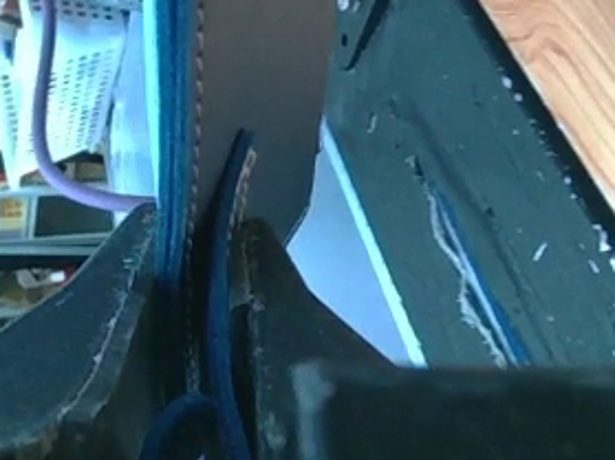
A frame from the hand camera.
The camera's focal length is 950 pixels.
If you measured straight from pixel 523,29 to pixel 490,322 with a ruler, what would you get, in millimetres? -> approximately 106 mm
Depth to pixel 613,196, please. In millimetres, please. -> approximately 292 mm
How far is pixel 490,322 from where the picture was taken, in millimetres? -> approximately 355 mm
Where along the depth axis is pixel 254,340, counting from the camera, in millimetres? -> approximately 92 mm
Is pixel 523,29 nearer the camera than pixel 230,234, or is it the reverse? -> pixel 230,234
